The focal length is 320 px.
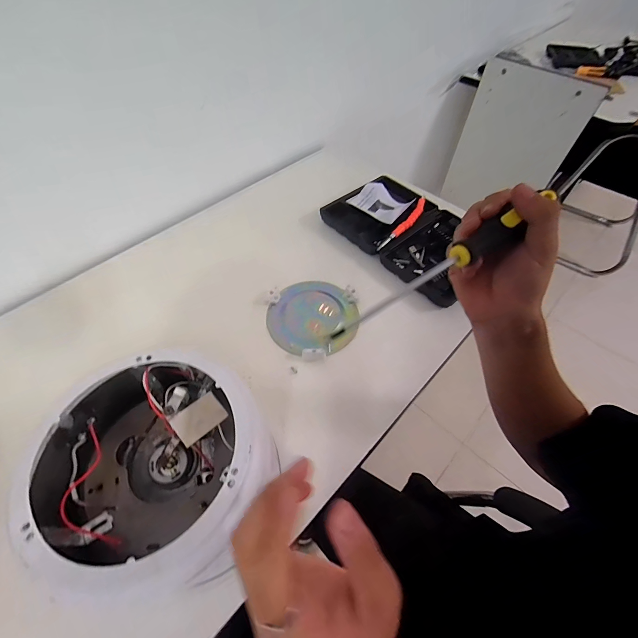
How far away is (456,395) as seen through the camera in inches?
42.50

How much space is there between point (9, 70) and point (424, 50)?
120.0cm

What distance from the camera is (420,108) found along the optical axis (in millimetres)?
1216

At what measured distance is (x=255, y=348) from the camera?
0.537m

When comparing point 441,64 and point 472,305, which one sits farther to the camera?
point 441,64

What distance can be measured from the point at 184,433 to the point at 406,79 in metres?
1.372

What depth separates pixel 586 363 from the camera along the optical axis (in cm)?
143.1

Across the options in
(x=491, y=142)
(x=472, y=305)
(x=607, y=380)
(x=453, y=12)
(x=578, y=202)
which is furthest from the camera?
(x=578, y=202)

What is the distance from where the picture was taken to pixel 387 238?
0.631 metres

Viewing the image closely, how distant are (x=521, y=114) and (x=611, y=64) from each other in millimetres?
380

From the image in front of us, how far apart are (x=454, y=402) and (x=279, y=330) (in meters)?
0.804

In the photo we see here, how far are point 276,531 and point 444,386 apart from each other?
1.039m

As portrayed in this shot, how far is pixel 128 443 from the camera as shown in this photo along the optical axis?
1.172 ft

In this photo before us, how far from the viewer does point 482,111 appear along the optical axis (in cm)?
113.9

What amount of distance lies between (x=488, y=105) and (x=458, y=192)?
34.9cm

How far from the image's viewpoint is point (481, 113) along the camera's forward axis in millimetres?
1145

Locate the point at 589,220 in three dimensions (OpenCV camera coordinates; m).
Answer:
(1.350, -0.489, 1.617)

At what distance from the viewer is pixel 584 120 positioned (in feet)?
3.150

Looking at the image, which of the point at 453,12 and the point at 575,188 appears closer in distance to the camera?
the point at 453,12

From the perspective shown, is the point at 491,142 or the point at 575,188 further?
the point at 575,188

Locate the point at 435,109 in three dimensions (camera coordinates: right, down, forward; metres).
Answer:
(0.428, -0.775, 1.197)

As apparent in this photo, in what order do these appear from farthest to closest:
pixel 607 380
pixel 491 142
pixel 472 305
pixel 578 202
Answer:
1. pixel 578 202
2. pixel 607 380
3. pixel 491 142
4. pixel 472 305

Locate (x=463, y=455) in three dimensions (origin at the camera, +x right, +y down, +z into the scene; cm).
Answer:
(51.4, 48.4, 115.1)
